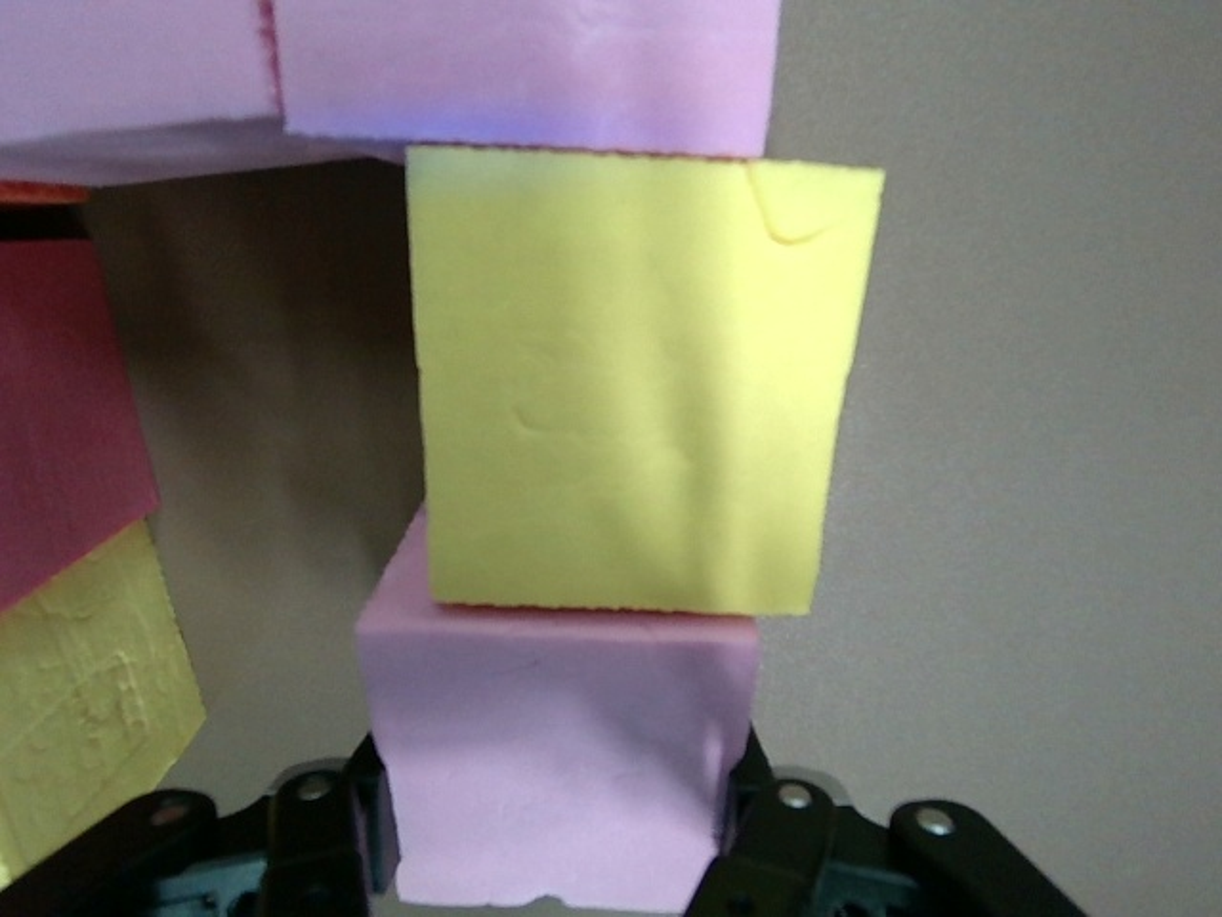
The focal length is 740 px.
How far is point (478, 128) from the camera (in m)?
0.09
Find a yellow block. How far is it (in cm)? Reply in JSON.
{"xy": [632, 384], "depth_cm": 9.6}
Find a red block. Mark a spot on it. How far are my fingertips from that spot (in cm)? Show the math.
Where the fingertips would meet: pixel (570, 746), depth ≈ 16.4 cm
Red block: pixel (60, 421), depth ≈ 13.7 cm
Forward = object depth - fingertip depth = 13.7 - 16.4 = -2.7 cm
Right of the fingertips ≈ -9.4 cm
Down from the fingertips ≈ -7.1 cm
Distance = √(forward² + right² + down²) = √((-2.7)² + (-9.4)² + (-7.1)²) = 12.1 cm
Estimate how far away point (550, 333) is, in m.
0.09
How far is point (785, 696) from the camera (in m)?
0.18
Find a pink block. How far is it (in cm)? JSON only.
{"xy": [552, 755], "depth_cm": 11.6}
